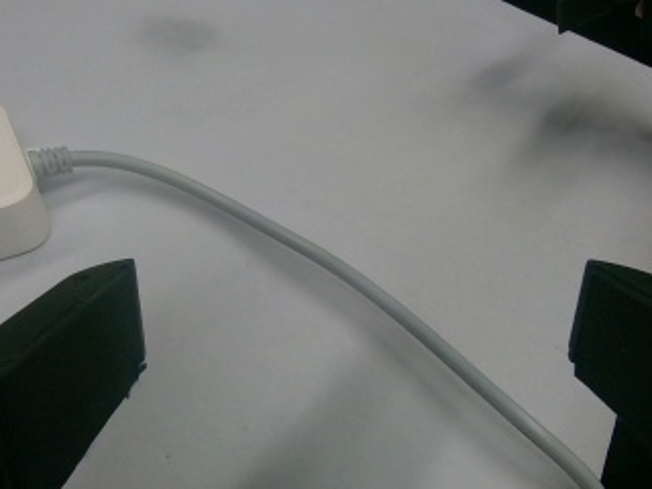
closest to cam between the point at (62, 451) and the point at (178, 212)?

The point at (62, 451).

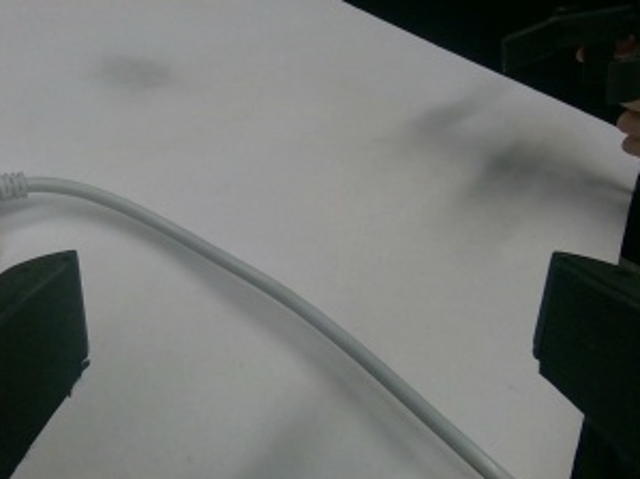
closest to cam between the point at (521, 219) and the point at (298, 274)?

The point at (298, 274).

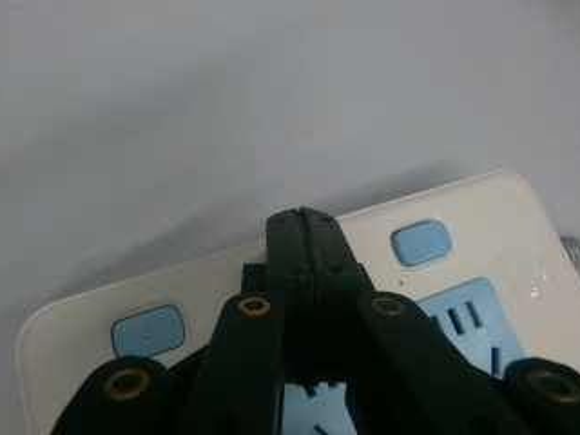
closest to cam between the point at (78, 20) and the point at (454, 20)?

The point at (78, 20).

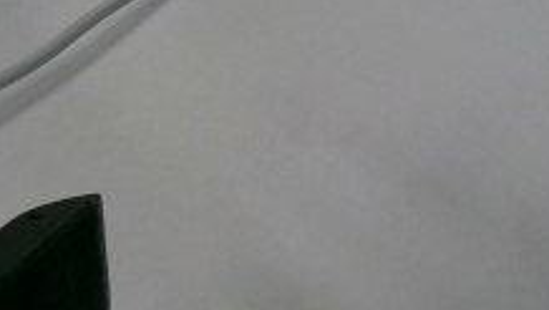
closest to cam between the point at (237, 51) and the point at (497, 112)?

The point at (497, 112).

